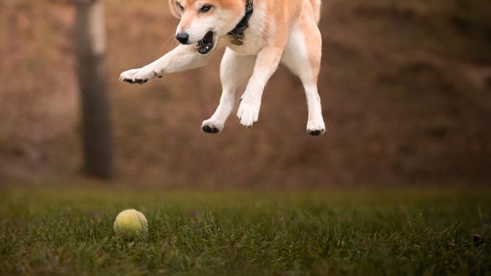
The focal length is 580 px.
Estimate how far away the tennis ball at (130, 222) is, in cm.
359.4
